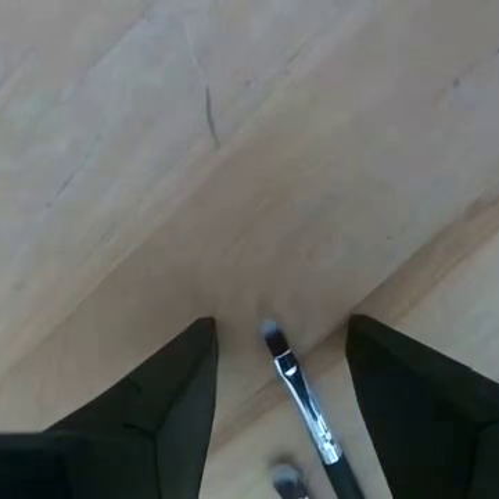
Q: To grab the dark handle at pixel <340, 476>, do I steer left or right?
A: It's right for the dark handle at pixel <340, 476>.
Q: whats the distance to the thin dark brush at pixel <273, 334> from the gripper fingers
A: The thin dark brush at pixel <273, 334> is 0.015 meters away.
